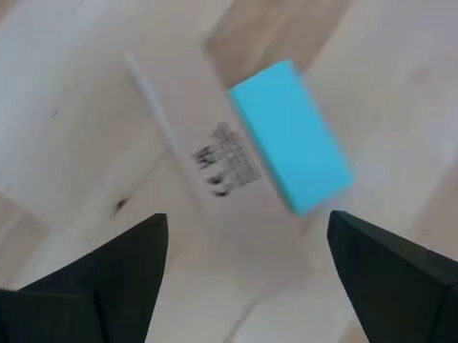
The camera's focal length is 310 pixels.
Prompt: What's the straight-line gap from fingertip to the printed label at (236, 158)?
Response: 39mm

Prompt: What's the straight-line gap from fingertip to the light blue block at (292, 138)?
Response: 46mm

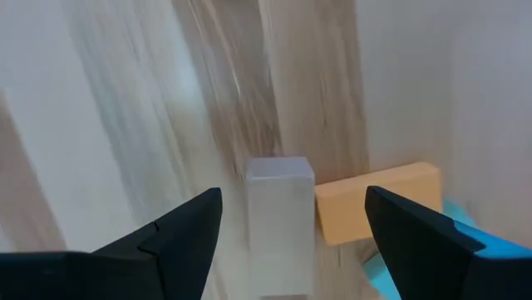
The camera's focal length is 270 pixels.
Prompt: What's the straight-line gap from fingertip to the orange block at (347, 209)?
Response: 41mm

Prompt: What's the straight-line gap from fingertip to the upright tan block at (279, 218)?
Response: 18mm

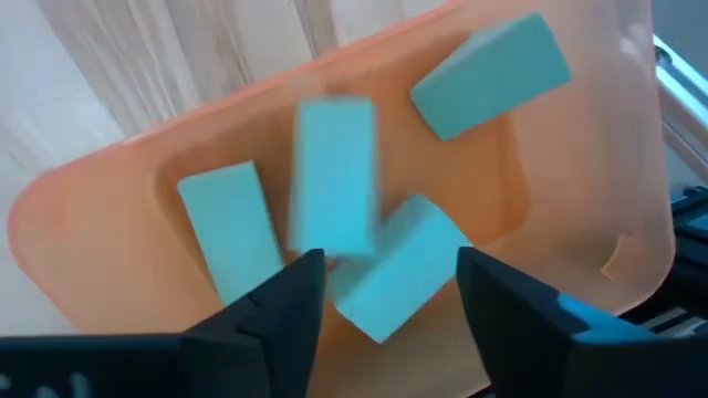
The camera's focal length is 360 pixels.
Prompt: What's the straight-line gap from fingertip to the orange tray at (100, 221)?
Response: 131mm

